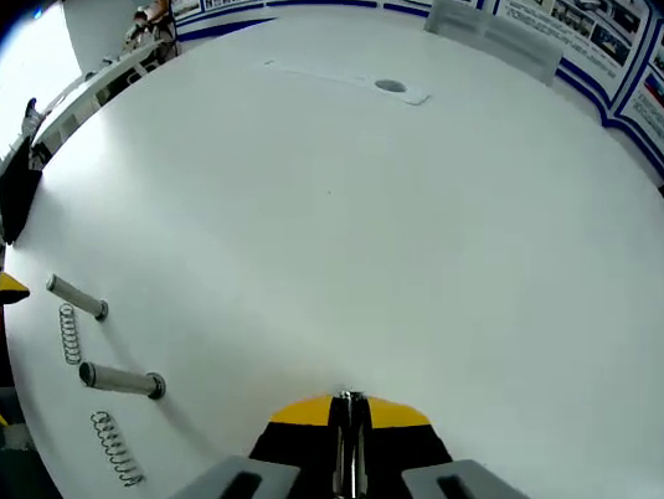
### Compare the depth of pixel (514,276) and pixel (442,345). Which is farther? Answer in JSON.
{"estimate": "pixel (514,276)"}

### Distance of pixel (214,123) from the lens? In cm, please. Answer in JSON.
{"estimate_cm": 24.5}

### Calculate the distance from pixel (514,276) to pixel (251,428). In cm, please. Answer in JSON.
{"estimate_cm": 18.9}

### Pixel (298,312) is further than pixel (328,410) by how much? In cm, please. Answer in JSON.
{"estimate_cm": 5.4}

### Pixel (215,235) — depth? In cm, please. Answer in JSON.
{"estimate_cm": 16.7}

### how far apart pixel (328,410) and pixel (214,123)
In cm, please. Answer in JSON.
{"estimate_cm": 28.7}

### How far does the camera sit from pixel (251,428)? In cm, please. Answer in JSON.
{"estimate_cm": 10.7}

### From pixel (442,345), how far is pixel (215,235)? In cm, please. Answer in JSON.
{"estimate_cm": 15.9}

